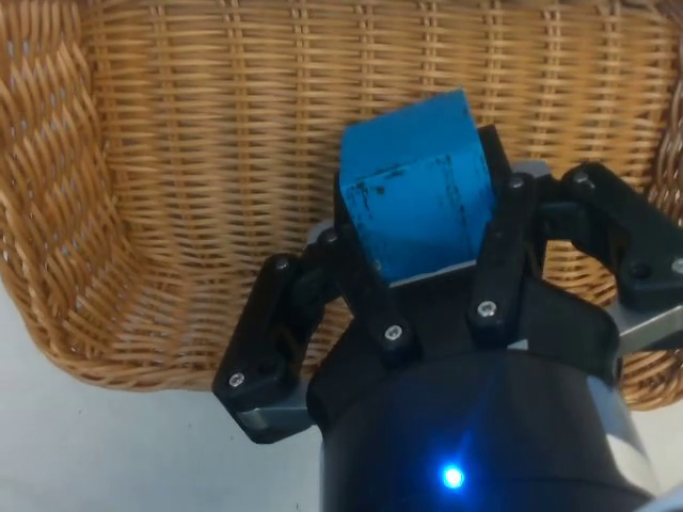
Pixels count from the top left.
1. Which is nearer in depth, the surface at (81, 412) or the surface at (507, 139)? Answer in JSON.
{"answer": "surface at (507, 139)"}
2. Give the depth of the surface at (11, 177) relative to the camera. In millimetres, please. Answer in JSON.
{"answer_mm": 241}
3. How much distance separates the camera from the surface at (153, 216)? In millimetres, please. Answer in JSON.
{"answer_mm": 298}
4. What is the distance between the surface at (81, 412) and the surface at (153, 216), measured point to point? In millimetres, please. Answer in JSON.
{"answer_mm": 151}
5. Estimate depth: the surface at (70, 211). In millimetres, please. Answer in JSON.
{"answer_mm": 273}
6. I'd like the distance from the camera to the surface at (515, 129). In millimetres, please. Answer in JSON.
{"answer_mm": 277}
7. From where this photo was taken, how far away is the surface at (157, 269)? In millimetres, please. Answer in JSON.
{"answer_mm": 314}
